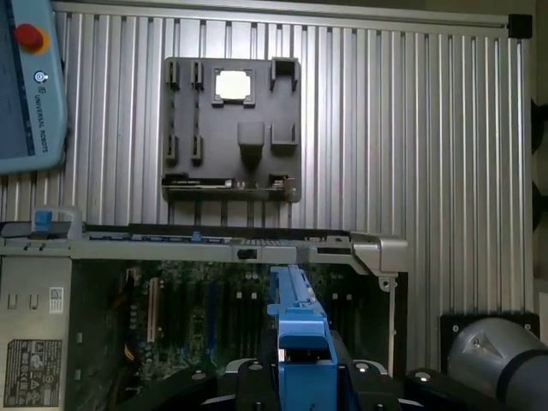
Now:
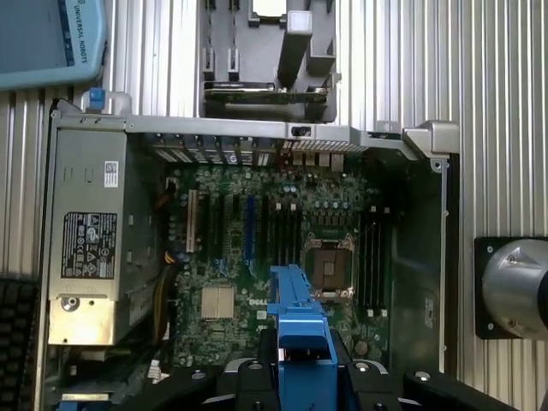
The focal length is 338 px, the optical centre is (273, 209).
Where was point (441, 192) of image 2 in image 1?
[389, 311]
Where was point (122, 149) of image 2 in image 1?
[67, 274]
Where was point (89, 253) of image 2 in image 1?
[33, 380]
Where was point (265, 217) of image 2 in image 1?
[227, 304]
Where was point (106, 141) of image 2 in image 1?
[51, 267]
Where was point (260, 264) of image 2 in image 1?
[222, 350]
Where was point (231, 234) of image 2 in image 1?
[193, 320]
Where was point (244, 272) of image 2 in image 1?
[206, 359]
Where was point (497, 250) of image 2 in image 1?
[462, 329]
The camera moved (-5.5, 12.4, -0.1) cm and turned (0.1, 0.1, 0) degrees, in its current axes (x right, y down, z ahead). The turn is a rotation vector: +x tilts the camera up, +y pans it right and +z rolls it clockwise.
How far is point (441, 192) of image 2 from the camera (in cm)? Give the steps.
Match in image 1: (389, 311)
Lens distortion: small
With the camera's turn undone = (389, 311) rotated by (-0.1, -0.1, 0) degrees = (388, 312)
Parallax in y = 312 - 192 = 120 px
Pixels from centre = 312 - 209 = 103 px
Depth = (focal length × move down - pixels from centre × move ahead) / parallax = (338 × 12.4 - 103 × (-0.1)) / 120 = (4191.2 - (-10.3)) / 120 = 4201.5 / 120 = 35.0 cm
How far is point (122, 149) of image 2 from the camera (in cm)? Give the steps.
Match in image 1: (67, 274)
Lens distortion: small
With the camera's turn undone = (67, 274) rotated by (-0.1, -0.1, 0) degrees = (66, 275)
Parallax in y = 275 - 149 = 126 px
Pixels from centre = 275 - 209 = 66 px
Depth = (focal length × move down - pixels from centre × move ahead) / parallax = (338 × 12.4 - 66 × (-0.1)) / 126 = (4191.2 - (-6.6)) / 126 = 4197.8 / 126 = 33.3 cm
